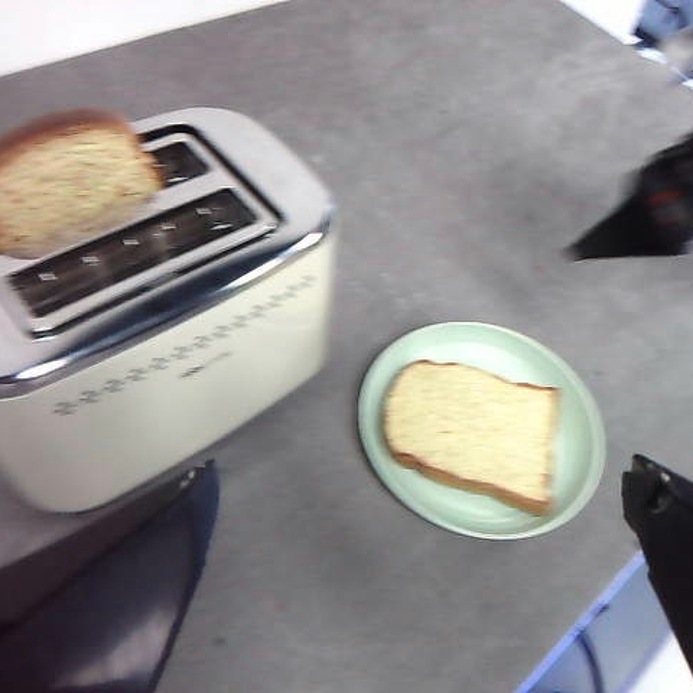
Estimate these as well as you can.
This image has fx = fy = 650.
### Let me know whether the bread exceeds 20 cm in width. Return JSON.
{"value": false}

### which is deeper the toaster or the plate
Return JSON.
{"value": "plate"}

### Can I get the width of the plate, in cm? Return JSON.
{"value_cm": 21.3}

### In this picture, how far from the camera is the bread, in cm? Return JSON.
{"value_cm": 54.1}

